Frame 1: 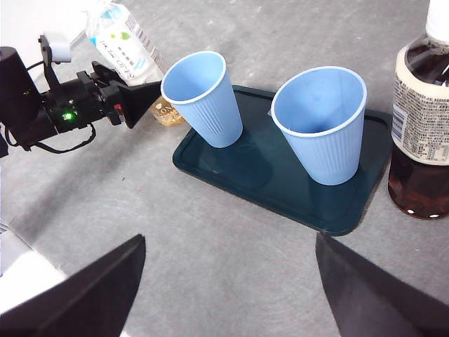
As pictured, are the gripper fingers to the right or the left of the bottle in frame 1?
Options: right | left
left
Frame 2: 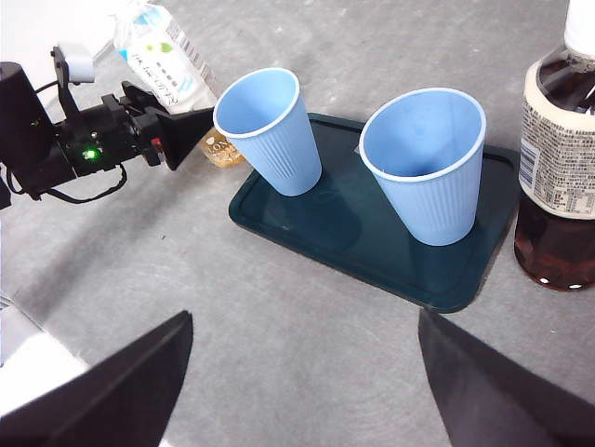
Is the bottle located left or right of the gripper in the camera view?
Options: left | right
right
